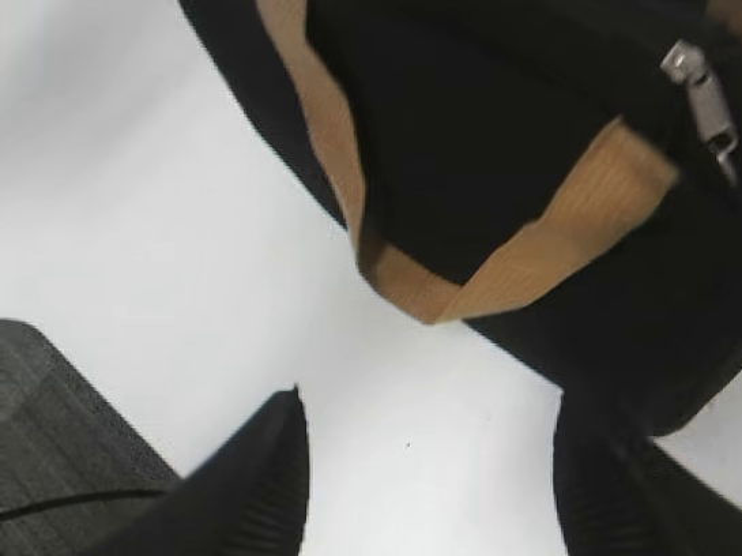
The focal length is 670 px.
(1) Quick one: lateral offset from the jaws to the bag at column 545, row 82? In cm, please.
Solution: right 3.4 centimeters
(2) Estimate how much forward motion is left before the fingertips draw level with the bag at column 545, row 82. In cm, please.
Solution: ~9.7 centimeters
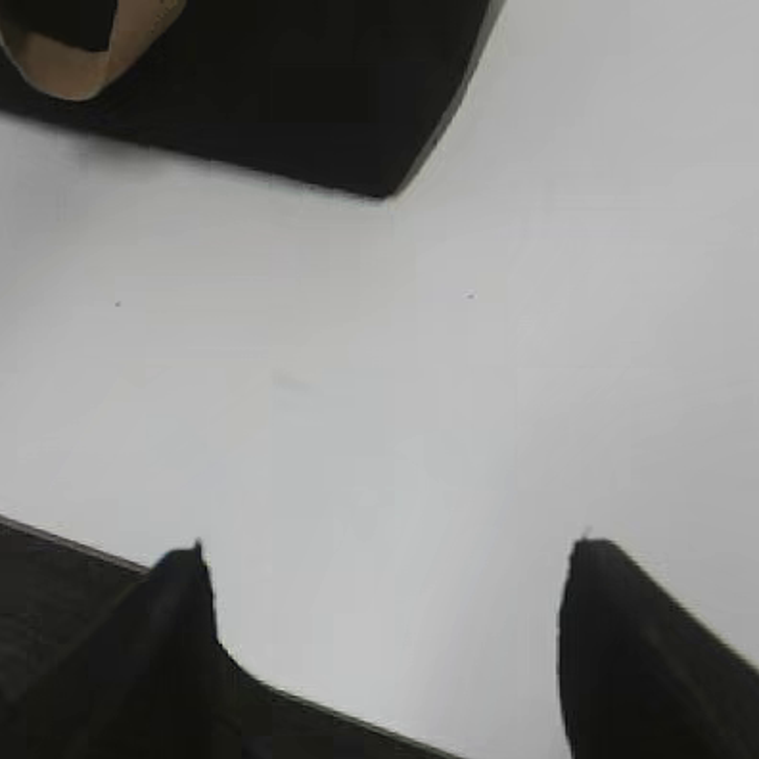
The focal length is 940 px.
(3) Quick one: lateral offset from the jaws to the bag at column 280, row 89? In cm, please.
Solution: left 3.7 centimeters
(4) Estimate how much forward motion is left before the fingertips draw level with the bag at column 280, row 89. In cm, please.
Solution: ~29.3 centimeters
